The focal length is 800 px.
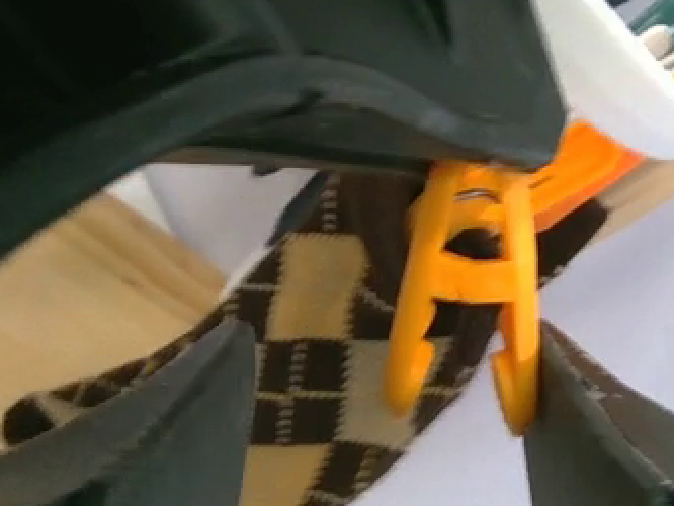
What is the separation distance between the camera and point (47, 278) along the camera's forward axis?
1.736ft

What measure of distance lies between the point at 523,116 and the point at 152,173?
0.552 m

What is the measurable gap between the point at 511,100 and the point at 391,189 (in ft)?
0.313

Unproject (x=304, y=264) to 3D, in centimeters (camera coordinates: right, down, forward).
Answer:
(-0.9, 0.3, 22.5)

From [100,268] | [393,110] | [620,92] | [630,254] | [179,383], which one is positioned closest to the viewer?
[393,110]

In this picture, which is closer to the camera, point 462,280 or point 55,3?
point 55,3

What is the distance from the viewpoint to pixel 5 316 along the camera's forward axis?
49.5cm

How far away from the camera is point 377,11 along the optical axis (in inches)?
3.08

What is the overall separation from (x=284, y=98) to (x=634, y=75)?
0.103m

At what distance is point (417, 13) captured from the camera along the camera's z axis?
86mm

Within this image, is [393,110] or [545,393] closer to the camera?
[393,110]

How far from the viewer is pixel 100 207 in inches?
21.71

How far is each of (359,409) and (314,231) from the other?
0.168 ft

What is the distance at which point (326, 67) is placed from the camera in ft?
0.217

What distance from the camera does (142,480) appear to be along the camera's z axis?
86 millimetres

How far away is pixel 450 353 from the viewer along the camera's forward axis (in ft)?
0.661

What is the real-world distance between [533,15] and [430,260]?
1.62 inches

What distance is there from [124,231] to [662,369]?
0.362 metres

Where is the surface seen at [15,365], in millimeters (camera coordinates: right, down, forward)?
(-188, 66, 484)

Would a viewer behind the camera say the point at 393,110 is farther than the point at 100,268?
No

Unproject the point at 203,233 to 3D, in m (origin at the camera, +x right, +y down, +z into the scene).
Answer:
(-0.099, -0.015, 0.608)

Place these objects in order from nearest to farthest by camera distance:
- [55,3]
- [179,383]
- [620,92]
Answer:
[55,3]
[179,383]
[620,92]

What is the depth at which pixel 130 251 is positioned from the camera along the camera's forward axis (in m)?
0.566
